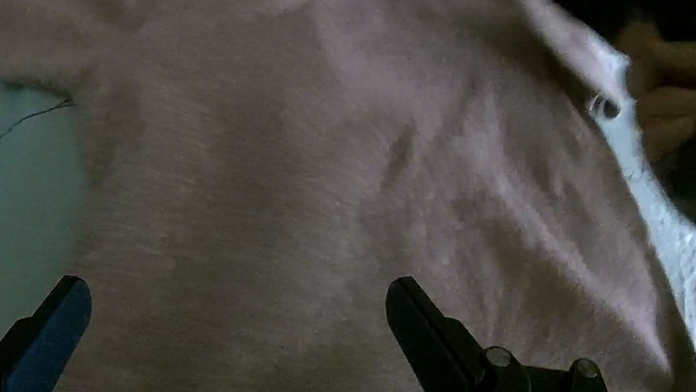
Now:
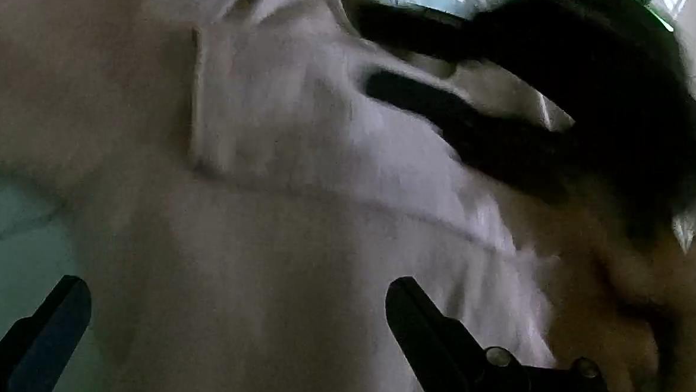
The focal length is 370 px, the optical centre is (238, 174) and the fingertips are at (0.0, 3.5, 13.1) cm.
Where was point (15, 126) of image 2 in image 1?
[33, 54]
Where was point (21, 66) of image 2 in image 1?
[35, 17]
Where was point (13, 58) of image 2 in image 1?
[29, 13]
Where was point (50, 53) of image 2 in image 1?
[56, 6]
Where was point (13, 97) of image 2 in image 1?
[30, 38]
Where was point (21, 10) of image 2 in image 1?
out of view
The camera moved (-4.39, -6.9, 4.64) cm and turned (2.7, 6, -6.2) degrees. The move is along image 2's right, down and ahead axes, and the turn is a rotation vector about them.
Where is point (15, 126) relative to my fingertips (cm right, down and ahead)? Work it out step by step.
Same point in image 1: (33, 54)
Lens distortion: too large to triangulate
Estimated depth: about 17.4 cm
Right of the camera: about -12.1 cm
Down from the camera: about -2.6 cm
Offset = (right, down, depth) - fingertips = (-12.1, -2.6, 17.4) - (0.0, 3.5, 13.1) = (-12.1, -6.1, 4.3) cm
Between the fingers? no
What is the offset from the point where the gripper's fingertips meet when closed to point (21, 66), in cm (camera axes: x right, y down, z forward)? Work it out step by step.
Same point in image 1: (35, 17)
Lens distortion: too large to triangulate
Estimated depth: about 19.4 cm
Right of the camera: about -13.4 cm
Down from the camera: about -6.7 cm
Offset = (right, down, depth) - fingertips = (-13.4, -6.7, 19.4) - (0.0, 3.5, 13.1) = (-13.4, -10.2, 6.3) cm
Between the fingers? no
